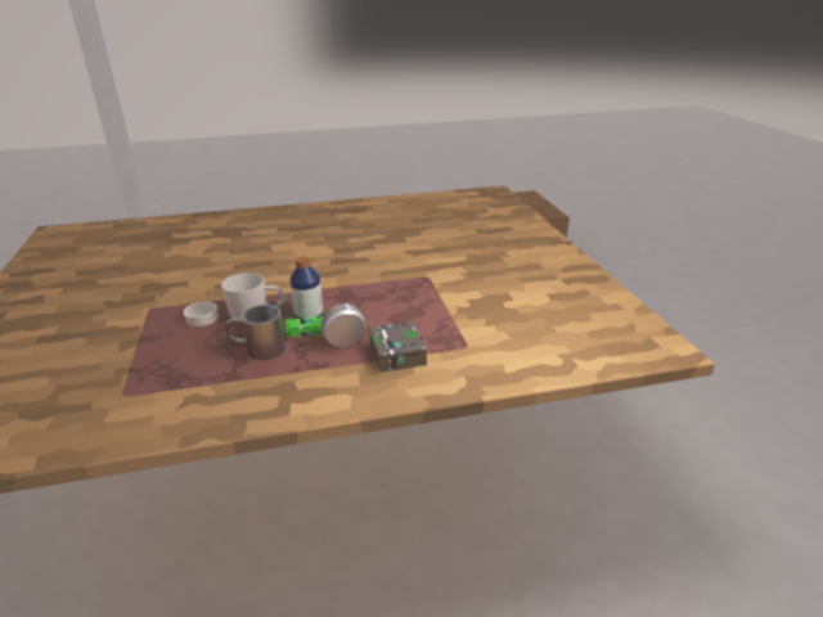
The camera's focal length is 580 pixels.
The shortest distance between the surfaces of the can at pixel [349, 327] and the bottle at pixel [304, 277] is 8.4 cm.
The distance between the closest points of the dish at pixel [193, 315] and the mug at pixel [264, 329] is 11.6 cm.
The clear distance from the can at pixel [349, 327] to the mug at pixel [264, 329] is 7.3 cm.
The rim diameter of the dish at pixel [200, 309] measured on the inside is 6.0 cm.
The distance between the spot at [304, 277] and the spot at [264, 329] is 15.5 cm.
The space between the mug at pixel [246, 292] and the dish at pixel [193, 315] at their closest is 2.4 cm.
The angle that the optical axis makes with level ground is 30°.
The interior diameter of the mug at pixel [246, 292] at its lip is 8.4 cm.
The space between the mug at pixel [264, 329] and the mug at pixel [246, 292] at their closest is 7.3 cm.
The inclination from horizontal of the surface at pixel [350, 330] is 90°.
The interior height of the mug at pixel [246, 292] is 7.7 cm.
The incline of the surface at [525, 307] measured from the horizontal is 0°.
